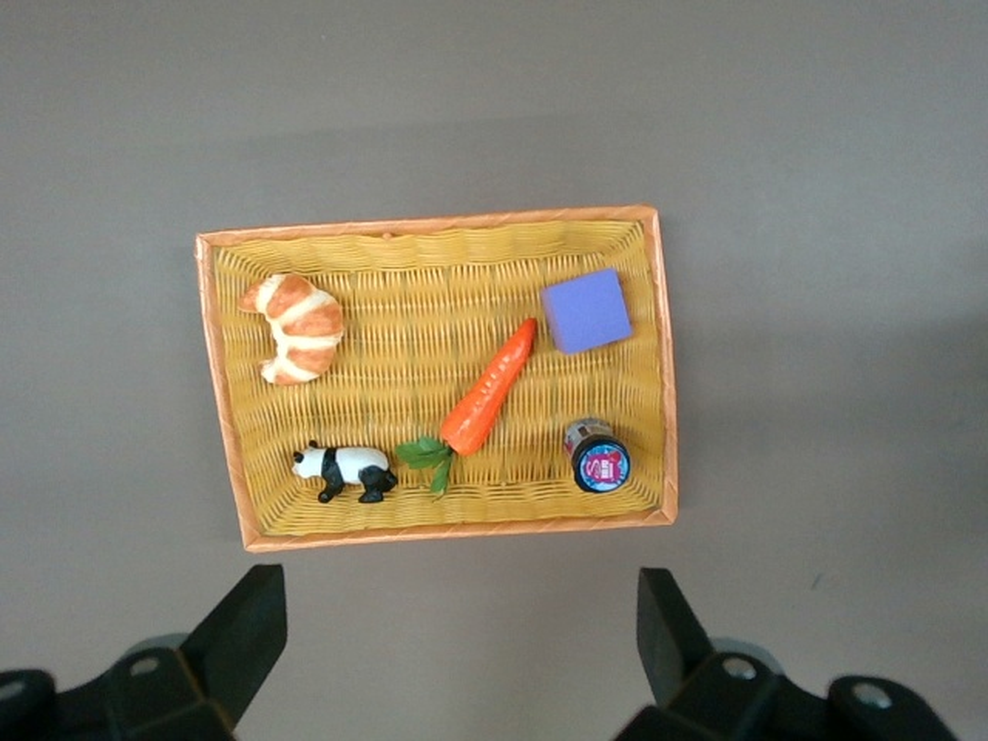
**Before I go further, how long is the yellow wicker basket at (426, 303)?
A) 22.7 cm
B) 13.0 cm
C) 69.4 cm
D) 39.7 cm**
D

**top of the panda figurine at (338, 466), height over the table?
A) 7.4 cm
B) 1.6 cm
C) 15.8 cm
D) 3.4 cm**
D

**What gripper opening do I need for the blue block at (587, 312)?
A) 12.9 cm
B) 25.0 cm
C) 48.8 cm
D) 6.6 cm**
D

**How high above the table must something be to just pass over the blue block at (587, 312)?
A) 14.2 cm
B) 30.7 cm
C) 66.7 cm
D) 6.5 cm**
D

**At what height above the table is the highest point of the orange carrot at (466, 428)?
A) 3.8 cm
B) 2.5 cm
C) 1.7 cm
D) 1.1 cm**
A

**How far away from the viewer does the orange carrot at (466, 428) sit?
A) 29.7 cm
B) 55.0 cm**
B

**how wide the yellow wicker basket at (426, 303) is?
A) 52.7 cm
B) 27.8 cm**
B

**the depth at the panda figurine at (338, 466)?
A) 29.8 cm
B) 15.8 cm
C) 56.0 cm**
C

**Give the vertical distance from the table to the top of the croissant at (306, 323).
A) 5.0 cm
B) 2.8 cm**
A

